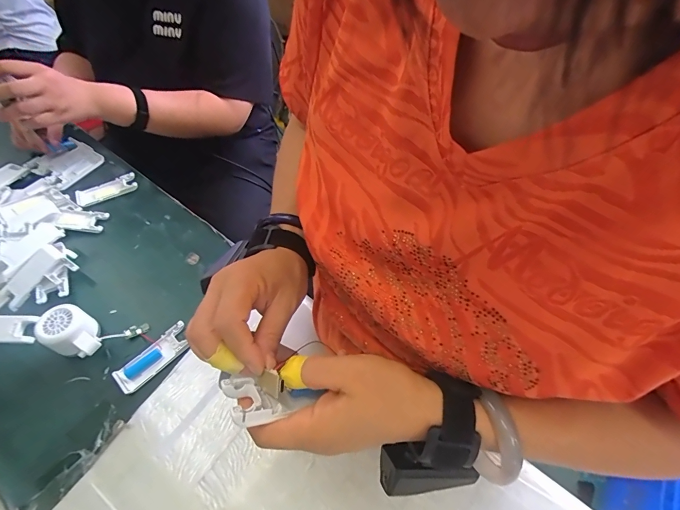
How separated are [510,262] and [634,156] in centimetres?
7.3

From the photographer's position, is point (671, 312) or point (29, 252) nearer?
point (671, 312)

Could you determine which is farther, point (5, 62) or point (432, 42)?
point (5, 62)

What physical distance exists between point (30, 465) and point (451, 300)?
20.89 inches

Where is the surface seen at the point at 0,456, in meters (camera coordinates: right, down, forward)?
(-0.412, 0.244, 0.432)

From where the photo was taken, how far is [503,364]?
212mm

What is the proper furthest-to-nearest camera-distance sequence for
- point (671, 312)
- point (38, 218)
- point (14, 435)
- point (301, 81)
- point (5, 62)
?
point (38, 218), point (5, 62), point (14, 435), point (301, 81), point (671, 312)

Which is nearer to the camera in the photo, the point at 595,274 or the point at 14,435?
the point at 595,274

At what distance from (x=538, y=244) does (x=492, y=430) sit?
125mm

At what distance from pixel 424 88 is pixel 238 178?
31.68 inches

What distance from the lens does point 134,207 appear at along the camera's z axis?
0.651 meters

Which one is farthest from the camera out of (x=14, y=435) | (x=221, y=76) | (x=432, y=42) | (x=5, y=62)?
(x=221, y=76)

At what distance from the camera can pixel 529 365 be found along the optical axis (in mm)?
203

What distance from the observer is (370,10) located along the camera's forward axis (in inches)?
8.44

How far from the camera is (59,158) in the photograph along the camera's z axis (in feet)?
2.360

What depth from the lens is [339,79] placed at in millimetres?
239

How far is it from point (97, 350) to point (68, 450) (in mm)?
120

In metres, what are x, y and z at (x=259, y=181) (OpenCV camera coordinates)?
(-0.213, -0.195, 0.942)

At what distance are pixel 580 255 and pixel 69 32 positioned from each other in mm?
1230

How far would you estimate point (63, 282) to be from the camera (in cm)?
54.4

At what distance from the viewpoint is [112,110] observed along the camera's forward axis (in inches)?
26.89

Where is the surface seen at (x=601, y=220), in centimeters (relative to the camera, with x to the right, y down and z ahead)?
(12.1, -1.6, 16.5)

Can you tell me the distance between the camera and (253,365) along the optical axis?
9.73 inches
